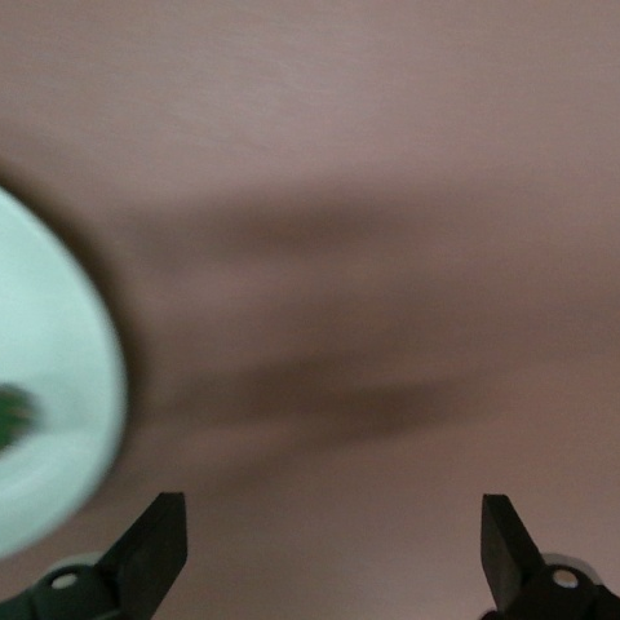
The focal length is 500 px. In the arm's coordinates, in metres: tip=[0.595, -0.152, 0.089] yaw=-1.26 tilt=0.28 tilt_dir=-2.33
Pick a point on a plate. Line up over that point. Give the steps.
Plate: at (31, 326)
Where the gripper would land: (319, 376)
Gap right in the image ≈ -0.126 m
Gap up in the image ≈ 0.038 m
Image right, in the arm's axes = (cos(yaw), sin(yaw)) = (cos(-1.26), sin(-1.26)) = (0.306, -0.952)
Image up, in the arm's axes = (-sin(yaw), cos(yaw)) = (0.952, 0.306)
Move = gap right * image right + gap up * image up = -0.126 * (0.306, -0.952) + 0.038 * (0.952, 0.306) = (-0.002, 0.132) m
Target = tip + move = (0.595, -0.152) + (-0.002, 0.132) = (0.593, -0.020) m
Distance to move = sqrt((-0.002)^2 + 0.132^2) = 0.132 m
Lined up already (within 0.02 m)? 0.132 >= 0.02, so no
